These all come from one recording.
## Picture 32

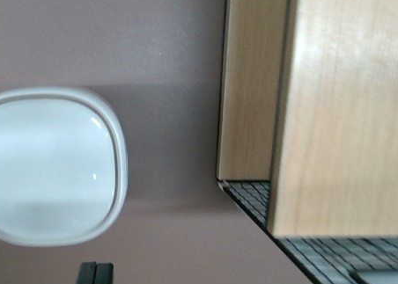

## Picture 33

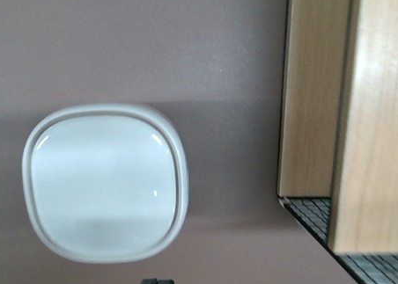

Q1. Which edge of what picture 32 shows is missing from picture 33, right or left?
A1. right

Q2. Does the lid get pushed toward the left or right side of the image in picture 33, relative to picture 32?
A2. right

